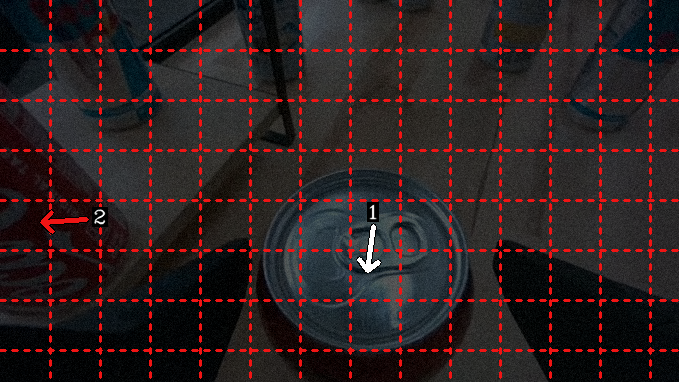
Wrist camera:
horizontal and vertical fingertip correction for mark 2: Left: 0.124 m, up: 0.001 m
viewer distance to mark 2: 0.129 m
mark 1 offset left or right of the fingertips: Left: 0.004 m
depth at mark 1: 0.087 m
